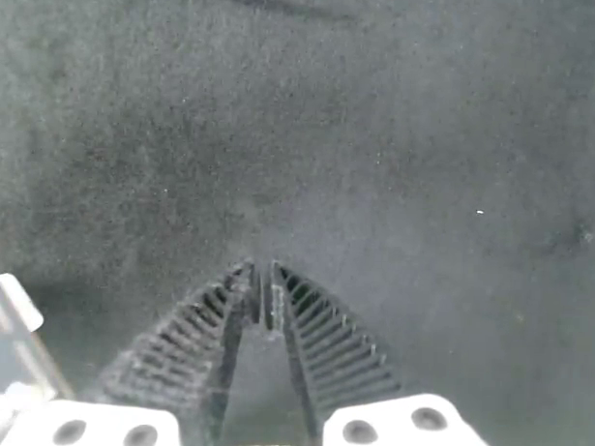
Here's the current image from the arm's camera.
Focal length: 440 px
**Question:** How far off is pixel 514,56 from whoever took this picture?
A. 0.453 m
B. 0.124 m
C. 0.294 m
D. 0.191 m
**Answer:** D

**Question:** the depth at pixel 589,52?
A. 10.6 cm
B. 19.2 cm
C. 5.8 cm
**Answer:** B

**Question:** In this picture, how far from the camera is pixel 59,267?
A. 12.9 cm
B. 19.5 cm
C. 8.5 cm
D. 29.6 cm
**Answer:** B

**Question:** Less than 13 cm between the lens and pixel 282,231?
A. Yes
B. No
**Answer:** B

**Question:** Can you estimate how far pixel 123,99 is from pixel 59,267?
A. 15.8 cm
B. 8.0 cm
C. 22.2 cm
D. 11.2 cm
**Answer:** B

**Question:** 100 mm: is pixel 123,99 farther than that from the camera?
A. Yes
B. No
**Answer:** A

